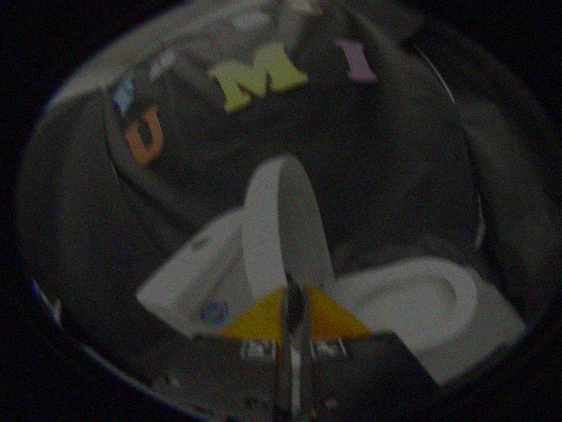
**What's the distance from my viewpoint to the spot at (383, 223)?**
94.4 centimetres

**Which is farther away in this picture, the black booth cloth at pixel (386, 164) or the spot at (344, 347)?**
the black booth cloth at pixel (386, 164)

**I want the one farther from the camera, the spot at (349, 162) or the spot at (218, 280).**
the spot at (349, 162)

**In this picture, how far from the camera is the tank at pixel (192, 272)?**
21.9 centimetres

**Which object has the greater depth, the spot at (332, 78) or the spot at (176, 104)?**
the spot at (176, 104)

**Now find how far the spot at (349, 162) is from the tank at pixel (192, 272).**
83.3 centimetres

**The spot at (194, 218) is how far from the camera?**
103.8 centimetres

